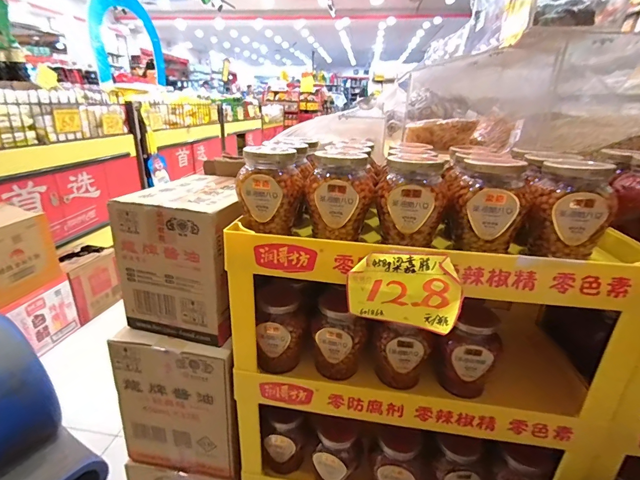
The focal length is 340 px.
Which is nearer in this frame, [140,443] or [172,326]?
[172,326]

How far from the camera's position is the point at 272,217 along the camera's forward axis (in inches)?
18.50

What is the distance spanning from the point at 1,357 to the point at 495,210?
3.159ft

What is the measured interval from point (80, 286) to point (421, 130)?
141.8 cm

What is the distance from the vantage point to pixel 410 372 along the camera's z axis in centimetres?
53.1

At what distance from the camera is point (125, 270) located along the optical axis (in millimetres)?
538

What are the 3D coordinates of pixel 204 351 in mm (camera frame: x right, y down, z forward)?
(-180, 174, 537)

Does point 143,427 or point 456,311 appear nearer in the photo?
point 456,311

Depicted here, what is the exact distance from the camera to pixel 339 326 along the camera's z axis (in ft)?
1.73

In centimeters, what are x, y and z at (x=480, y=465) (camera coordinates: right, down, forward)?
(26.4, 37.1, 58.0)

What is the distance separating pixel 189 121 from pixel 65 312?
1.66 m

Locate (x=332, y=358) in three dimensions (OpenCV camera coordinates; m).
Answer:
(0.019, 0.185, 0.542)

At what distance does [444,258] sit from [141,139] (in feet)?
6.89

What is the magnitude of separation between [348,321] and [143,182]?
1.94 meters

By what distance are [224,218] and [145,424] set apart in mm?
412

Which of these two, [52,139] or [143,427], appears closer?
[143,427]

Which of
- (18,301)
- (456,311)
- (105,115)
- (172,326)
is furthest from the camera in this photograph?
(105,115)

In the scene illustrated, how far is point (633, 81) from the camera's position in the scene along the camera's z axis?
2.07 meters

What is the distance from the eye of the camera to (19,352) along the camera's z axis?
747mm

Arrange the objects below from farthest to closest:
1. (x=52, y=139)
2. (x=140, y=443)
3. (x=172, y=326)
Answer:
(x=52, y=139) > (x=140, y=443) > (x=172, y=326)

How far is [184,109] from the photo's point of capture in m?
2.43

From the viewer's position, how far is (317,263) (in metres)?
0.44

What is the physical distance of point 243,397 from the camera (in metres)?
0.55
